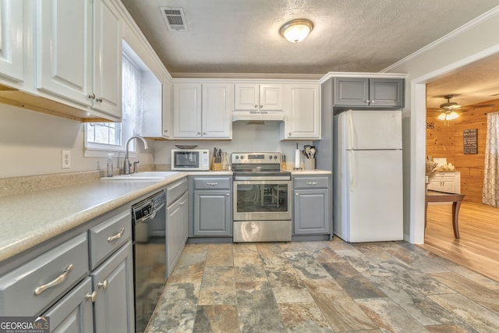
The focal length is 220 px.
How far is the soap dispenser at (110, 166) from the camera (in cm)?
198.2
